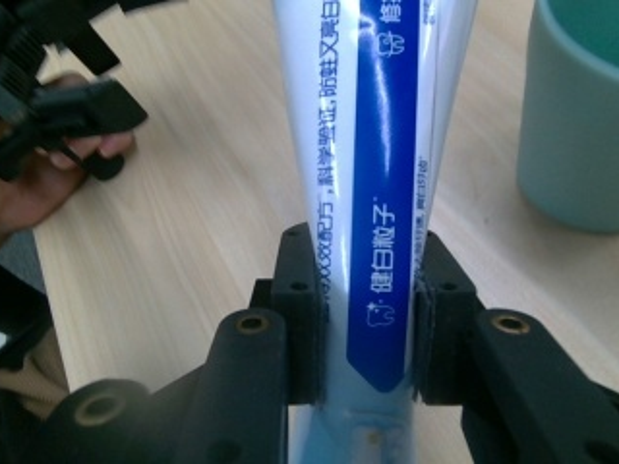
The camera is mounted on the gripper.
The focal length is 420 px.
If I'm looking through this camera, how far away is the point at (387, 227)? about 7.8 cm
Estimate the true distance between the point at (51, 142) and the point at (451, 169). about 19.5 cm
Is the gap between the camera and the point at (28, 55) smaller than 10 cm? Write 1 for yes and 0 for no. 0
